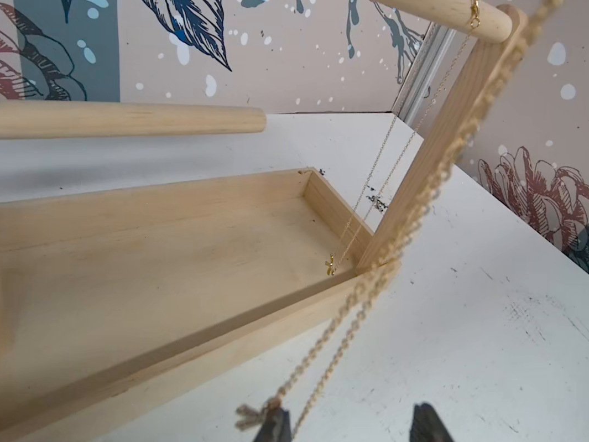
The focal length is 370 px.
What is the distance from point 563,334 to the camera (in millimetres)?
410

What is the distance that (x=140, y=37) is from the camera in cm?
45.1

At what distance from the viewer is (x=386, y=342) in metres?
0.33

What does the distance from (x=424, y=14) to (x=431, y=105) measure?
0.67 metres

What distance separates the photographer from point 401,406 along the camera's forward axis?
0.939ft

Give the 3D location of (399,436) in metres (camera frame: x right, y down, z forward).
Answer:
(0.078, 0.147, 0.269)

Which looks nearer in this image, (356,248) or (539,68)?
(356,248)

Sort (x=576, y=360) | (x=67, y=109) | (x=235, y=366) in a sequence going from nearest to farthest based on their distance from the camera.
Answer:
(x=67, y=109)
(x=235, y=366)
(x=576, y=360)

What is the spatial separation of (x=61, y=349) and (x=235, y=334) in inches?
4.06

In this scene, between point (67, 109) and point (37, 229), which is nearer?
point (67, 109)

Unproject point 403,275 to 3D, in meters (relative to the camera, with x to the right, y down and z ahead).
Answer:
(0.122, 0.056, 0.399)

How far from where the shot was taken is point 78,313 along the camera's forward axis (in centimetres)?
27.2

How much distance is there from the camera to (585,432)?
31.6 cm

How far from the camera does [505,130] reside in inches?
25.60

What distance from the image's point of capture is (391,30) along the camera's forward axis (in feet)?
2.19

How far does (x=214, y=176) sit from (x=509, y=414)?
0.36m

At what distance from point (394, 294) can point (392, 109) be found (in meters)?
0.55
